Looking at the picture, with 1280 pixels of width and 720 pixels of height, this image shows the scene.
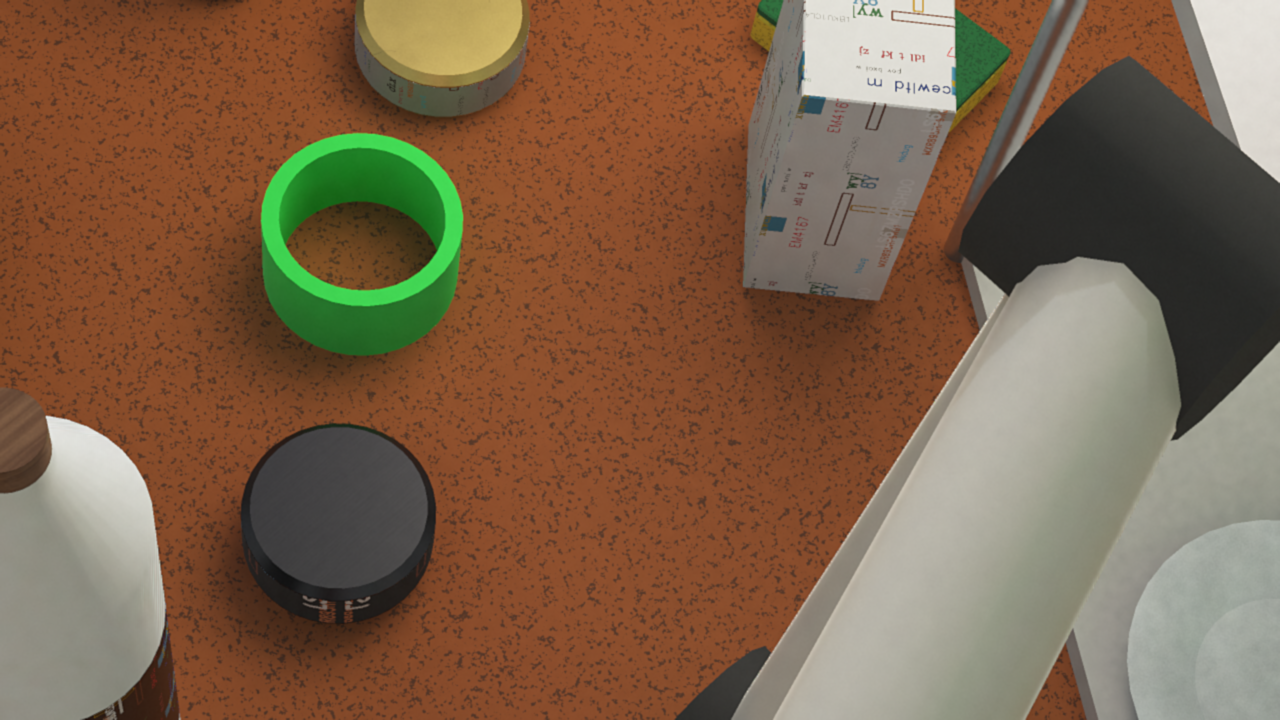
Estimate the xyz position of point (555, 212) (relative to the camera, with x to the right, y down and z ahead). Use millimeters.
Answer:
(-41, -71, 1222)

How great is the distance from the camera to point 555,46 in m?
1.267

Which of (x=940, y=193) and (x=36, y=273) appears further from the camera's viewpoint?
(x=940, y=193)

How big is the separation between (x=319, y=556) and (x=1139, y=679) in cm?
36.3

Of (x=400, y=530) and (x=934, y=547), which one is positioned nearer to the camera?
(x=934, y=547)

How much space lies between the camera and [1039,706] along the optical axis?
3.710 ft

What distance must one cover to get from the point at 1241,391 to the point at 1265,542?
0.085 m

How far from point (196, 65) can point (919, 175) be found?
36.7 cm

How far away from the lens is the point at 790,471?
117.1 cm

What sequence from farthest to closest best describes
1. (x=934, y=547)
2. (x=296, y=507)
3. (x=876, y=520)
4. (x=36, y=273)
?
(x=36, y=273) > (x=296, y=507) > (x=876, y=520) > (x=934, y=547)

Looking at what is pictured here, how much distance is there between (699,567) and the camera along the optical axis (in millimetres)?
1143

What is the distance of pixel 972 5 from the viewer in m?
1.309

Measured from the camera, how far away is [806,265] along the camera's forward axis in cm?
119.2

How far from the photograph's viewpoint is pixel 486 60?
3.989ft

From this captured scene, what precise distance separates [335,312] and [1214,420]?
416mm

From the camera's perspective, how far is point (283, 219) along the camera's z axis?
1.172 metres

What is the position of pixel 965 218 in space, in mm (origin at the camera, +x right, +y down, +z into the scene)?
(155, -67, 1202)
